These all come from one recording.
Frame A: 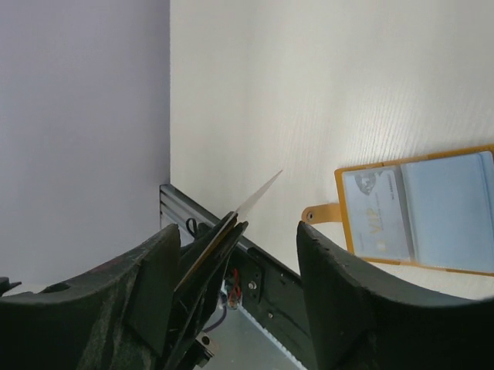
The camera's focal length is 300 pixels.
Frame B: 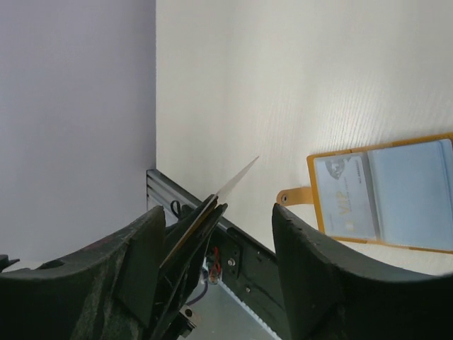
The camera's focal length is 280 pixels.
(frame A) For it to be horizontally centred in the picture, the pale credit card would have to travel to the left.
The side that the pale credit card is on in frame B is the right.
